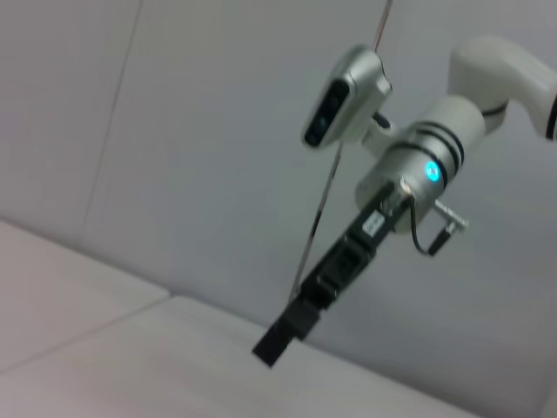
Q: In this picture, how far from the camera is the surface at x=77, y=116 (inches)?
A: 33.2 inches, roughly.
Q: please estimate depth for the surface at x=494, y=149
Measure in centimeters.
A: 69.3 centimeters.
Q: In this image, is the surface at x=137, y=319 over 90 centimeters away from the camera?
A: No.
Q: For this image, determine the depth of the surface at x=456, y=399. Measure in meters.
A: Around 0.729 meters.
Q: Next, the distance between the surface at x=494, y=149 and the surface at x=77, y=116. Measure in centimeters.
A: Approximately 61.7 centimeters.
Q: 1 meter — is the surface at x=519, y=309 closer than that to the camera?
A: Yes.
